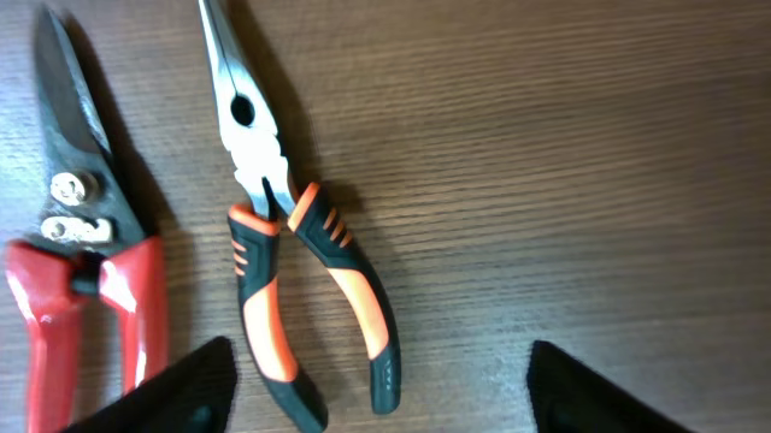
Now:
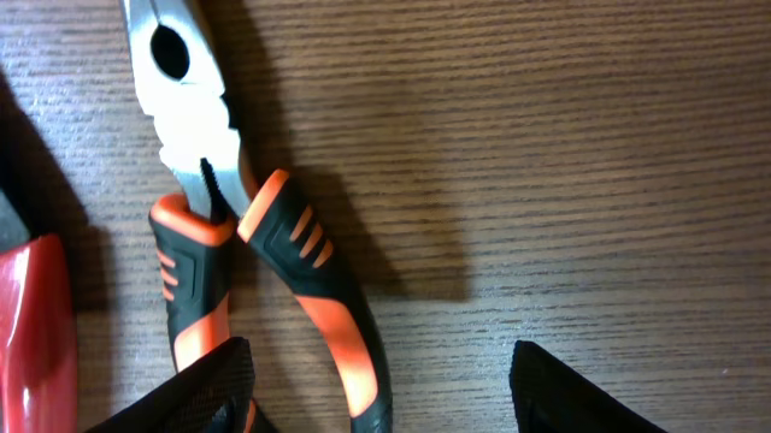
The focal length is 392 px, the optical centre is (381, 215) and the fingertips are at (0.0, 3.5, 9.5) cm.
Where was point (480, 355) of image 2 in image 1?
[464, 316]
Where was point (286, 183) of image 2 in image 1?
[318, 191]
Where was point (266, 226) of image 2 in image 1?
[307, 221]
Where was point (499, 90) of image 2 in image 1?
[461, 121]
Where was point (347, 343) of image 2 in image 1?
[366, 305]
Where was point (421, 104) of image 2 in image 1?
[407, 133]
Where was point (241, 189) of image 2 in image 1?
[289, 196]
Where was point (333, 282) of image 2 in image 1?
[353, 260]
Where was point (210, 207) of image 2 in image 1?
[268, 209]
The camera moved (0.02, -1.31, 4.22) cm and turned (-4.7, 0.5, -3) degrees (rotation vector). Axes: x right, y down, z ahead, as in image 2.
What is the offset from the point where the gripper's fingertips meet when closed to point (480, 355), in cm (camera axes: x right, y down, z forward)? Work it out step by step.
Same point in image 1: (464, 316)
Lens distortion: small
With the camera's turn undone = (464, 316) rotated by (4.7, -0.5, 3) degrees = (455, 286)
Disparity in y = 286 - 355 = -69 px
Pixels from centre = 286 - 215 = 71 px
Depth = (focal length * move down - pixels from centre * move ahead) / disparity = (392 * (-1.31) - 71 * 4.22) / (-69) = (-513.52 - 299.62) / (-69) = -813.14 / (-69) = 11.8 cm
Right of the camera = (x - centre x) * depth / focal length = (480 - 381) * 11.8 / 392 = 3.0 cm
Down from the camera = (y - centre y) * depth / focal length = (355 - 215) * 11.8 / 392 = 4.2 cm
From the fingertips = (right, down, depth) - fingertips = (3.0, 4.2, 11.8) - (0.0, 3.5, 9.5) = (3.0, 0.7, 2.3) cm
Between the fingers? no
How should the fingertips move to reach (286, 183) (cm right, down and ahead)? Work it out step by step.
Same point in image 1: (318, 191)
Lens distortion: small
With the camera's turn undone = (318, 191) rotated by (4.7, -0.5, 3) degrees = (316, 155)
Disparity in x = 316 - 286 = 30 px
Pixels from centre = 316 - 381 = -65 px
Depth = (focal length * move right - pixels from centre * move ahead) / disparity = (392 * 0.02 - (-65) * 4.22) / 30 = (7.84 - (-274.3)) / 30 = 282.14 / 30 = 9.4 cm
Right of the camera = (x - centre x) * depth / focal length = (286 - 381) * 9.4 / 392 = -2.3 cm
Down from the camera = (y - centre y) * depth / focal length = (183 - 215) * 9.4 / 392 = -0.8 cm
From the fingertips = (right, down, depth) - fingertips = (-2.3, -0.8, 9.4) - (0.0, 3.5, 9.5) = (-2.3, -4.3, -0.1) cm
Between the fingers? no
